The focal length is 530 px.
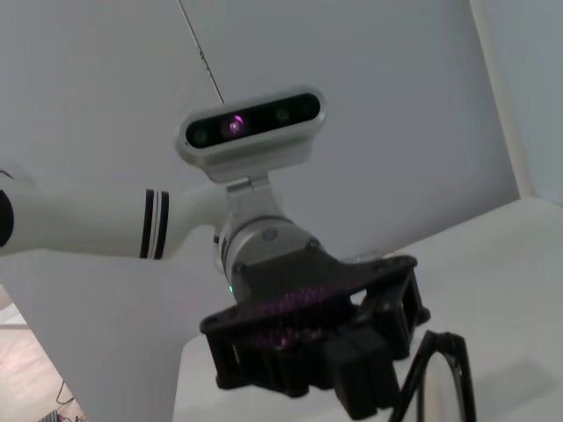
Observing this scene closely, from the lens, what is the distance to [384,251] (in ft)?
2.79

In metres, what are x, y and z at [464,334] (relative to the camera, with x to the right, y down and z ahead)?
(0.196, 0.135, 0.592)

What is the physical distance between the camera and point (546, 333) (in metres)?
0.55

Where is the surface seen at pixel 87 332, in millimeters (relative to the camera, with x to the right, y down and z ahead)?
(-295, 178, 792)

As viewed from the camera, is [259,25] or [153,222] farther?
[259,25]

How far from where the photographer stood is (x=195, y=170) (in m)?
0.75

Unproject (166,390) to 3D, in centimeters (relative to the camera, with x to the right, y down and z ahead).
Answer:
(-19.0, 28.1, 84.3)

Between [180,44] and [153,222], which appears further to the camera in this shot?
[180,44]

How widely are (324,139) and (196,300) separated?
31.0 cm

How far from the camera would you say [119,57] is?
0.69 meters

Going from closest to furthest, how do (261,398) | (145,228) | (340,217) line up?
(145,228), (261,398), (340,217)

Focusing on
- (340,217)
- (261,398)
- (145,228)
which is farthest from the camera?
(340,217)

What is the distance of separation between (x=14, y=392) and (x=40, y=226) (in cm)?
231.1

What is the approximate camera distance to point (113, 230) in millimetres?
433

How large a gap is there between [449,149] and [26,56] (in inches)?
23.47

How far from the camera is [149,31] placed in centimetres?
68.1

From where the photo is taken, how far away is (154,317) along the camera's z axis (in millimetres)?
806

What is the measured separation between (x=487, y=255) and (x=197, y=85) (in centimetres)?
45.3

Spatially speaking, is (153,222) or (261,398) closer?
(153,222)

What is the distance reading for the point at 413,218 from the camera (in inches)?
33.14

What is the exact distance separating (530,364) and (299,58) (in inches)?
18.40

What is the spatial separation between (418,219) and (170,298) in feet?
1.32

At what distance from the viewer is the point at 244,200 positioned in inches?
14.18
